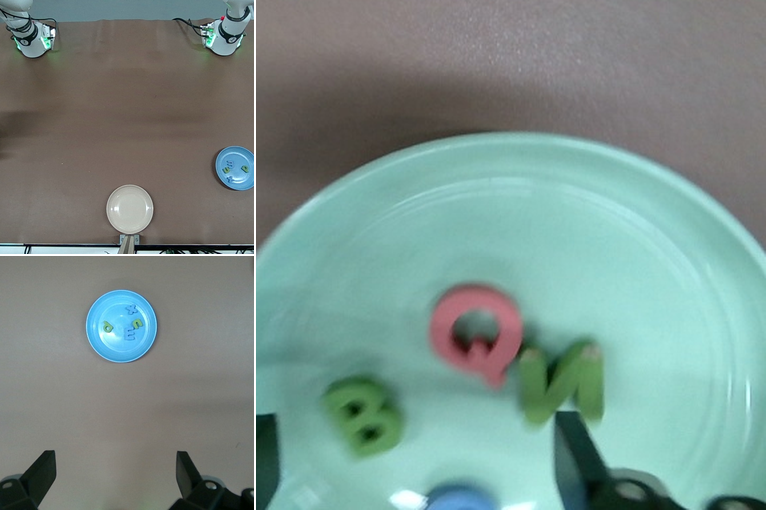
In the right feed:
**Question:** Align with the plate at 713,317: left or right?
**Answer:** right

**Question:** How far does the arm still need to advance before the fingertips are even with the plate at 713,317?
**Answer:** Roughly 0.7 in ahead of the tips.

